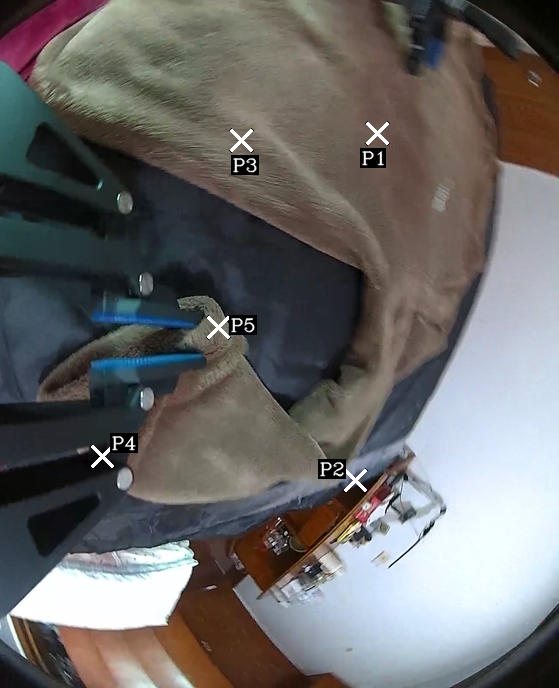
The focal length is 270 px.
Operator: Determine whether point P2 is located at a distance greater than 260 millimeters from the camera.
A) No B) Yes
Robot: B
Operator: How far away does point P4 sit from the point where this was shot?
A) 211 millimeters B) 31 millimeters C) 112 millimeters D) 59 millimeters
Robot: D
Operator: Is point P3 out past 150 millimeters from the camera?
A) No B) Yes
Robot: A
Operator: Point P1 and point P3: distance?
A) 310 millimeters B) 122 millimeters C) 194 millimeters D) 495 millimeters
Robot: B
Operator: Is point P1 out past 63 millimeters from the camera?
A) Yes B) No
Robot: A
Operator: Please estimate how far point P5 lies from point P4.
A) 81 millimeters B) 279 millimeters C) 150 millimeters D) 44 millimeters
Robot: A
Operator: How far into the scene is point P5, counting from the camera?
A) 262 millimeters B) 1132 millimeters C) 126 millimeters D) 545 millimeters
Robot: C
